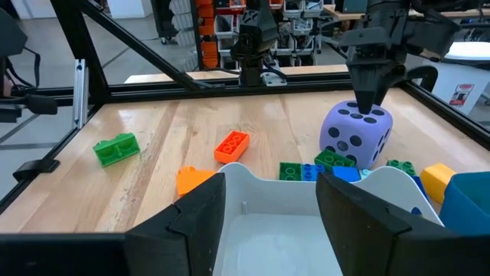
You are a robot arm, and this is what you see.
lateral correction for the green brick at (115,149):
left
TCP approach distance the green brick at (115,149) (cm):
27.2
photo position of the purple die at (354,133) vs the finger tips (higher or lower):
higher
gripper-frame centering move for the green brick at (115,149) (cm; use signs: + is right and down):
(-22.4, 10.1)
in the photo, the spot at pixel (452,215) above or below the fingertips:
below
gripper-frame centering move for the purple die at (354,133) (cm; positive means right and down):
(14.3, 6.0)
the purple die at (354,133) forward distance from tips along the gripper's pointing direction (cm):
23.4
